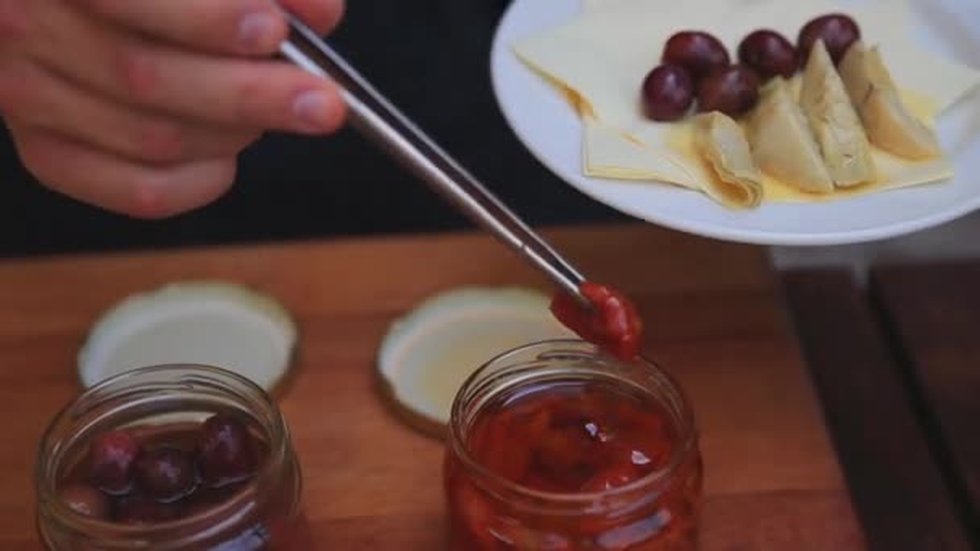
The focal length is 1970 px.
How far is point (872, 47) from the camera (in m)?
0.706
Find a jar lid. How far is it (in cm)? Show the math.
Location: (192, 332)
Edge pixels: (86, 339), (295, 329)
Size in pixels = √((295 - 86)² + (339 - 329)²) = 209 px
True size ≈ 7.5 cm
Depth = focal length · true size / size in pixels = 1970 · 7.5 / 209 = 70.7 cm
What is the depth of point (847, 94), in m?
0.687
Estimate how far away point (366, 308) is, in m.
0.711
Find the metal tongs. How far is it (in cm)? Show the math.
Location: (424, 157)
Edge pixels: (289, 21), (589, 302)
Size in pixels = √((589 - 289)² + (302 - 21)²) = 411 px
True size ≈ 11.0 cm
Depth = focal length · true size / size in pixels = 1970 · 11.0 / 411 = 52.7 cm
